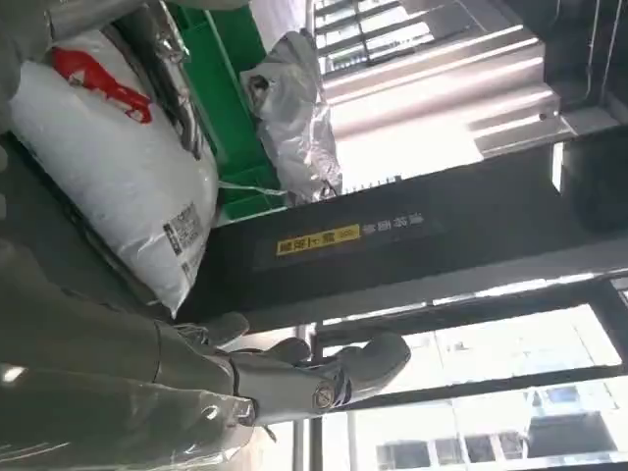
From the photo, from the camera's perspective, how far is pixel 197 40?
565 millimetres

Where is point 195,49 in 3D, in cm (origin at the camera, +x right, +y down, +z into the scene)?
(-16.2, -25.4, 57.2)

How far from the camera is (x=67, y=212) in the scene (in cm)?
32.6

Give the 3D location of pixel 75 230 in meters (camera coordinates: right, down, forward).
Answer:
(-0.191, -0.004, 0.329)

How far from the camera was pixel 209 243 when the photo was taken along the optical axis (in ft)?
1.583

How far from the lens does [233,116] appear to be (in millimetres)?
614

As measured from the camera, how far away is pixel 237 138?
2.060ft

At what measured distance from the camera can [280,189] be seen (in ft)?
2.144

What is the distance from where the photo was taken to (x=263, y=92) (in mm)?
605

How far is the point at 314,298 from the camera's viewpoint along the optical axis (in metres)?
0.387

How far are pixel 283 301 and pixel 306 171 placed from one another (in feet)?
0.963

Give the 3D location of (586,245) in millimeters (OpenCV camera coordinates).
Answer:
(219, 8, 349)

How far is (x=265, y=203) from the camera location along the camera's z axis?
0.666 meters
